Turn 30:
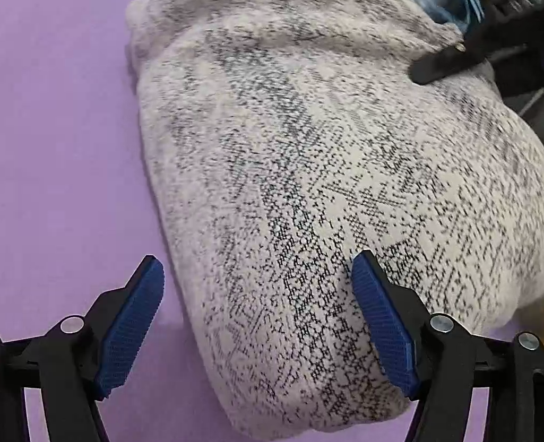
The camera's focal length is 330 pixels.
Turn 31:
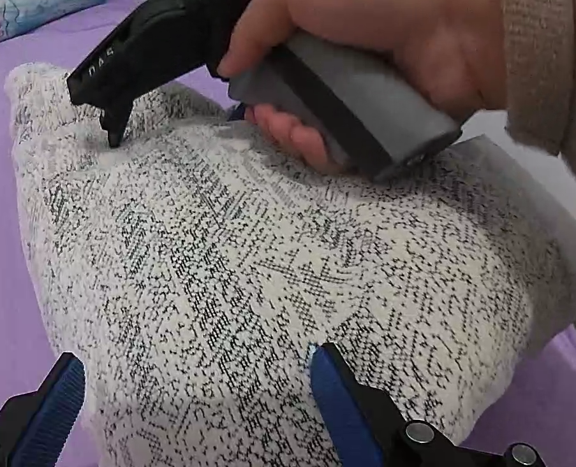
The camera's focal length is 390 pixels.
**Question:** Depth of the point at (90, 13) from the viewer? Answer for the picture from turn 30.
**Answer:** 37.1 centimeters.

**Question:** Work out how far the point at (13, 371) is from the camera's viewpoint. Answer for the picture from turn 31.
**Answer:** 17.6 centimeters.

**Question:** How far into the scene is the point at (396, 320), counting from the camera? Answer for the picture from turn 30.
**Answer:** 8.2 centimeters.

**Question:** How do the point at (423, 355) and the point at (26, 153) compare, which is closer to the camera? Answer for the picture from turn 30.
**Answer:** The point at (423, 355).

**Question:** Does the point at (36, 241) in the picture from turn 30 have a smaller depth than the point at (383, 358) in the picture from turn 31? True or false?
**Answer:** False.

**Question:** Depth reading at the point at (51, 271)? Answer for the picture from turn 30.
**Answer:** 18.2 centimeters.

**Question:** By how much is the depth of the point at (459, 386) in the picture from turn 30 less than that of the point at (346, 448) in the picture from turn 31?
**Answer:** 2.5 centimeters.

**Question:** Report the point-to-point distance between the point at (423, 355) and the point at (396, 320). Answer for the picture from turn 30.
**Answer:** 1.4 centimeters.

